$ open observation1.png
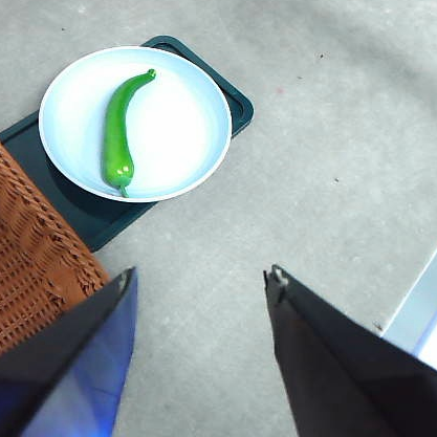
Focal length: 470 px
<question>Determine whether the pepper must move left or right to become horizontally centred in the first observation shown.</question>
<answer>Right</answer>
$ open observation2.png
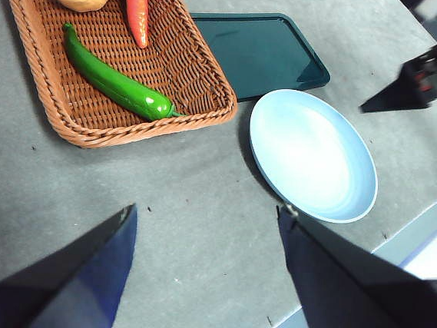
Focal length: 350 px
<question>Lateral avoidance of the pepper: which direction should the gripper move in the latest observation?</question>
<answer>Right</answer>
